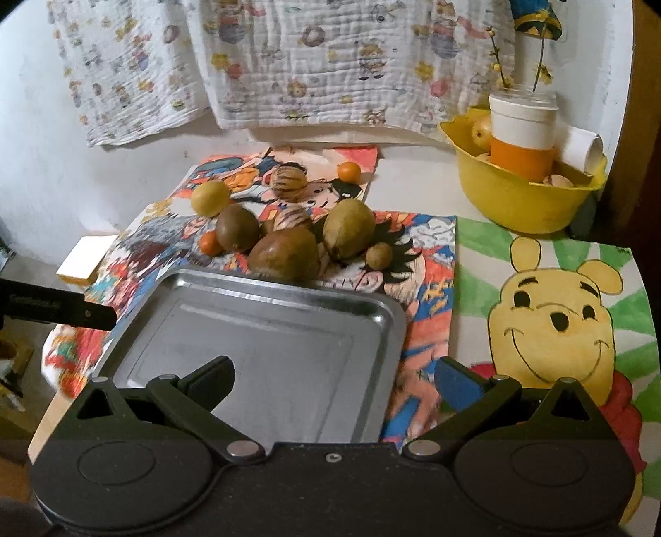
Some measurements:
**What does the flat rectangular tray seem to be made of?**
The tray seems to be made of metal.

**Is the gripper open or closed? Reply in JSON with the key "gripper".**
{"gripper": "open"}

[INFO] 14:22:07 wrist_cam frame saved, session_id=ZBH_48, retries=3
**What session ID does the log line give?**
The session ID in the log line is ZBH_48.

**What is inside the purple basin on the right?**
The basin is yellow, not purple; it holds a cup and some fruit-like items.

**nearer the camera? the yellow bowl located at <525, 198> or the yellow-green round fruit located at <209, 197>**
the yellow bowl

